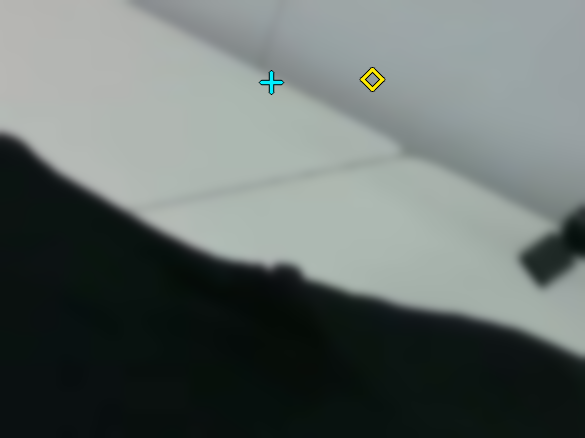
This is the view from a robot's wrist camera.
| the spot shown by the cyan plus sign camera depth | 104.0 cm |
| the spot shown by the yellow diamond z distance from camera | 102.2 cm |
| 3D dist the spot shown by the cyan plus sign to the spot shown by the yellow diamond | 8.6 cm |
